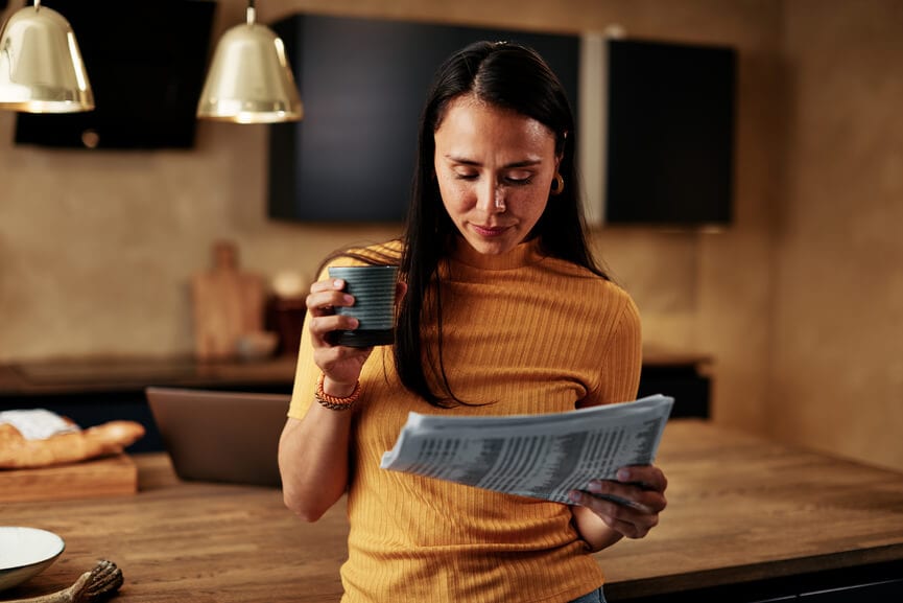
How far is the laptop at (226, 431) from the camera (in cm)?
223.6
